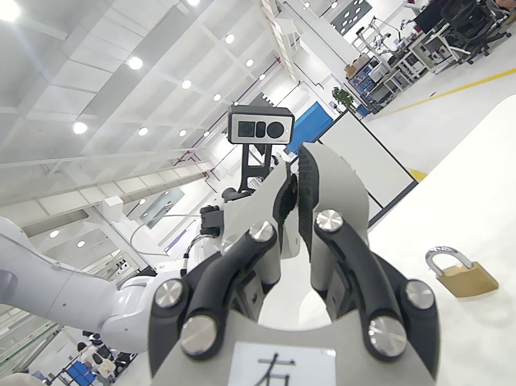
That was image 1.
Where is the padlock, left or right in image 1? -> Right.
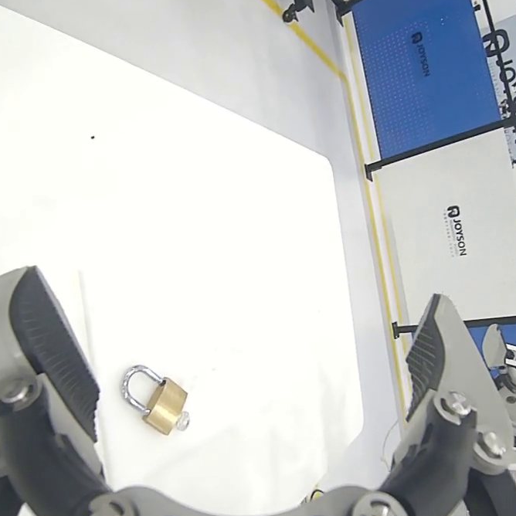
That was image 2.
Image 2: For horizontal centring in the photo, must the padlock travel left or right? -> Right.
